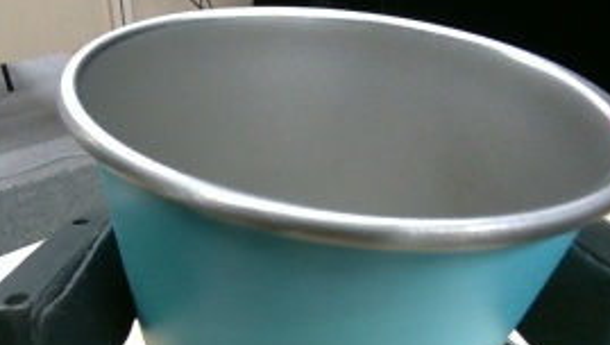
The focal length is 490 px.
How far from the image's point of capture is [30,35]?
134.1 cm

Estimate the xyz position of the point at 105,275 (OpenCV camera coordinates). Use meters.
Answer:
(-0.034, 0.017, 0.080)

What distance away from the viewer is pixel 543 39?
0.878 m

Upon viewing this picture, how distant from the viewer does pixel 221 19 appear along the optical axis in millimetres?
98

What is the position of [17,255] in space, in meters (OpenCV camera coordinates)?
(-0.172, 0.049, 0.282)

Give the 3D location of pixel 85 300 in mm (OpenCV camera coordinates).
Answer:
(-34, 20, 73)

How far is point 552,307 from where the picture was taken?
0.275ft

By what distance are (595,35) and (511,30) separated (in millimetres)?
152

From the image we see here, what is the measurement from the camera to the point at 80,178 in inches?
58.73

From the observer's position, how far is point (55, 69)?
2.113 meters

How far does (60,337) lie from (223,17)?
65 millimetres

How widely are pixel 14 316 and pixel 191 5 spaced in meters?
1.690

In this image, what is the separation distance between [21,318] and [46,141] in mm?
1798

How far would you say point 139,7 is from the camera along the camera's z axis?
1517mm

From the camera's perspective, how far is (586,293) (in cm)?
7.6

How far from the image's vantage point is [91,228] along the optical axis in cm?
8.4

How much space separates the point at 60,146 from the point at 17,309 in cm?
175.4
